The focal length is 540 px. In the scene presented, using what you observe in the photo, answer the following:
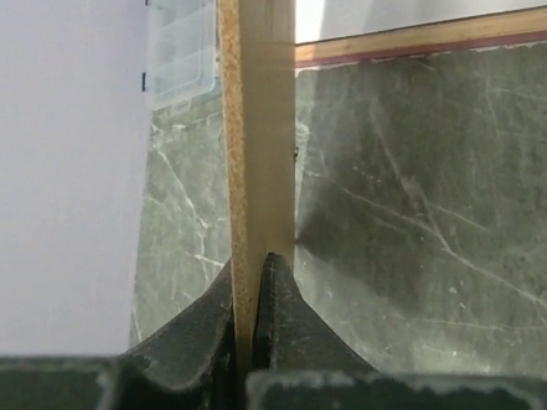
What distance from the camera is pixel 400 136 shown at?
18.34 inches

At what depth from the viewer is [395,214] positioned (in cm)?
46.7

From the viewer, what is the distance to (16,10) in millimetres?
642

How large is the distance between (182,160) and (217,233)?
4.86 inches

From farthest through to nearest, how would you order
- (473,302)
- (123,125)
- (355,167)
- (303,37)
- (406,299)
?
(123,125)
(303,37)
(355,167)
(406,299)
(473,302)

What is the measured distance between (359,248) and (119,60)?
44.9 cm

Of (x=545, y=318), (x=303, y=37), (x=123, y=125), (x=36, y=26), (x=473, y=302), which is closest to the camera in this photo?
(x=545, y=318)

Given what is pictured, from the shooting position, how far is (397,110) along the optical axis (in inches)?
18.44

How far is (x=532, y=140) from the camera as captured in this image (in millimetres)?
383

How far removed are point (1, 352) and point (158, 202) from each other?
26.9cm

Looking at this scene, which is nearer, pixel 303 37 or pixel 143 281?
pixel 303 37

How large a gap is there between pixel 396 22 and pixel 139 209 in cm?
46.9

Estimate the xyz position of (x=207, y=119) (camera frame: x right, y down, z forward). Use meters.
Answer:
(-0.082, -0.108, 0.675)

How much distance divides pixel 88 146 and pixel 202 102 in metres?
0.17

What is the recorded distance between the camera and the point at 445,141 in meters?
0.43

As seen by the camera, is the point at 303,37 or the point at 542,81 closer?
the point at 542,81

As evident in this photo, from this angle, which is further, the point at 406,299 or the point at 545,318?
the point at 406,299

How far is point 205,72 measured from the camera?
621mm

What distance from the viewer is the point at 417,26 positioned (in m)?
0.45

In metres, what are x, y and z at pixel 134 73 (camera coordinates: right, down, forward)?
(-0.196, -0.186, 0.754)

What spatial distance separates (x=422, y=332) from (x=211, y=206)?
1.027 feet

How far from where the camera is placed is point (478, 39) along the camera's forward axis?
40.4 centimetres

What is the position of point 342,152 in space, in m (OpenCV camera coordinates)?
(0.067, -0.050, 0.512)
